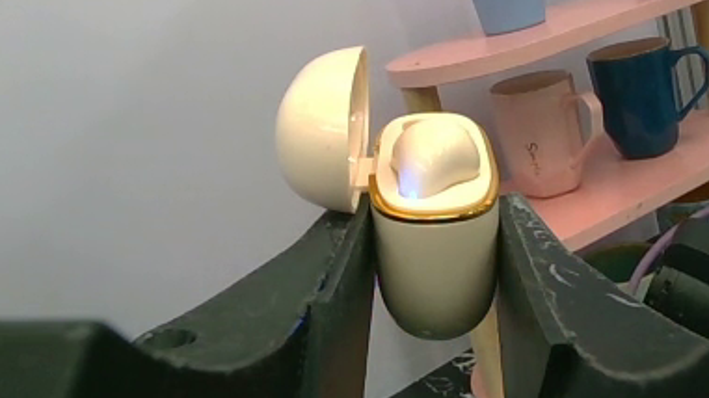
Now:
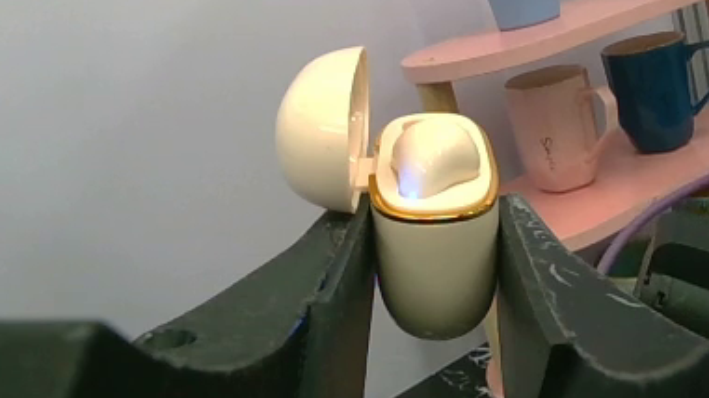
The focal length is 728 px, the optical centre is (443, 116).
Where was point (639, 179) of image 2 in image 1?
[624, 185]
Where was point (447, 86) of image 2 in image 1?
[432, 91]
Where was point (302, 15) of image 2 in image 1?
[286, 19]
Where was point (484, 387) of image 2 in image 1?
[468, 394]
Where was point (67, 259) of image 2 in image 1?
[46, 265]
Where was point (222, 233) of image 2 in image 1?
[204, 238]
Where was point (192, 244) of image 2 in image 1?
[173, 250]
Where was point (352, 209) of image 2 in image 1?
on the gripper
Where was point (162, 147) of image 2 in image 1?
[144, 152]
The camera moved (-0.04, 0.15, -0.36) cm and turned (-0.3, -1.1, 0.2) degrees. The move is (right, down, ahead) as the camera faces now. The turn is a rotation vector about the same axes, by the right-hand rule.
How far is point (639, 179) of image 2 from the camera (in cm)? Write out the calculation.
In image 1: (624, 185)
Lens distortion: small
With the camera's turn undone = (624, 185) rotated by (0.3, 1.1, -0.2) degrees = (639, 181)
Parallax in y = 181 - 179 = 2 px, too small to triangulate
Depth by eye ≈ 69.2 cm
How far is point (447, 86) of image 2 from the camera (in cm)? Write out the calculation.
In image 1: (432, 91)
Lens distortion: small
With the camera's turn undone = (432, 91) rotated by (0.3, 1.1, -0.2) degrees = (446, 87)
Parallax in x = 446 - 447 = -1 px, too small to triangulate
Depth by eye ≈ 61.6 cm
